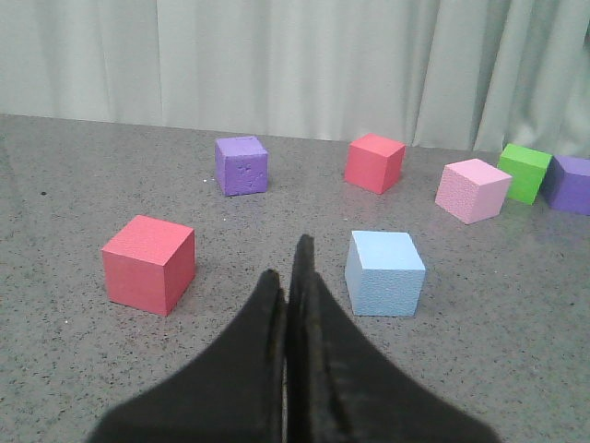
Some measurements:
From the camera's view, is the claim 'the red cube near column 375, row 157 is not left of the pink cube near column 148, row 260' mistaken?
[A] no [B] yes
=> [A]
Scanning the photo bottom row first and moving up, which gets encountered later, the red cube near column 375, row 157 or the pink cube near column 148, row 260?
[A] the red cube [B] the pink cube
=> [A]
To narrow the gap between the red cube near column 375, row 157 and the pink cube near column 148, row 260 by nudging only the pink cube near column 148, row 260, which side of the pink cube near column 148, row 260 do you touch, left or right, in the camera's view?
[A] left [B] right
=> [A]
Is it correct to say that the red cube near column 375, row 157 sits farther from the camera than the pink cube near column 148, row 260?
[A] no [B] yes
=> [B]
